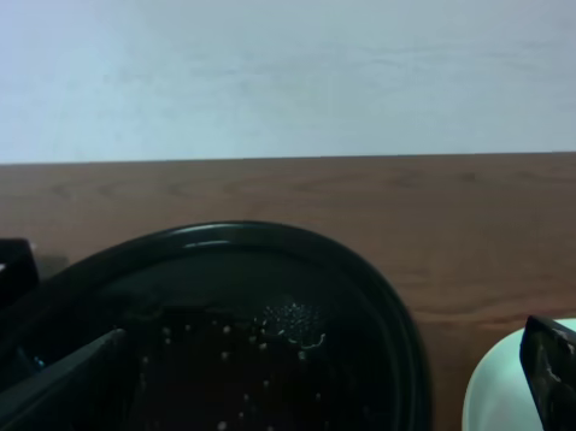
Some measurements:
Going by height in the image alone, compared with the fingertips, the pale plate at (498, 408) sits lower.
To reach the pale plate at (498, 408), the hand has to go right.
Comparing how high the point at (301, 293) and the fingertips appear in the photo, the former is higher.
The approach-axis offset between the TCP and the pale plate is 3.8 in.
